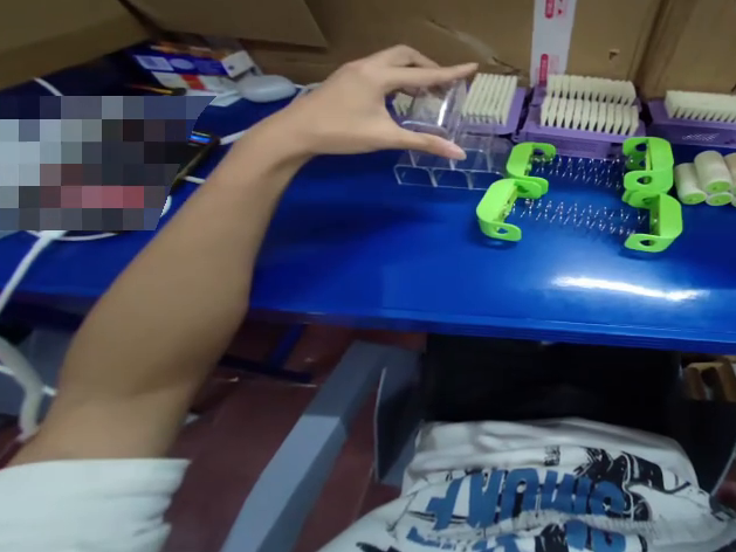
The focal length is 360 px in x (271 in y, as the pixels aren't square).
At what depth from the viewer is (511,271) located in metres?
0.30

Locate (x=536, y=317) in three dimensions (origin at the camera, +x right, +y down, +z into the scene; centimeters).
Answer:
(12.6, 4.9, 27.9)

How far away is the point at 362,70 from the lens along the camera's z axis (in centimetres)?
25.0

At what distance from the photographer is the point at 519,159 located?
0.34 m

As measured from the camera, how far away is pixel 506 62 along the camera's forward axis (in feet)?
1.29

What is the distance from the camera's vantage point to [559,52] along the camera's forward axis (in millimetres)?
350

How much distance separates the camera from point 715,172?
245 mm

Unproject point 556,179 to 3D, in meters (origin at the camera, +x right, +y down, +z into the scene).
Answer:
(0.181, -0.130, 0.333)

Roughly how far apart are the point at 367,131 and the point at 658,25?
14.27 inches

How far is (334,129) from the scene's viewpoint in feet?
0.88

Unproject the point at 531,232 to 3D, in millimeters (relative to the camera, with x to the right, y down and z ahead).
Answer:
(139, -49, 312)

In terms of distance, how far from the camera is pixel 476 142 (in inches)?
14.41

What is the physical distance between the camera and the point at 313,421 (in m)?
0.48

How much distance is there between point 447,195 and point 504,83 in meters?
0.21

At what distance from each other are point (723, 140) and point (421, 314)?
1.468ft
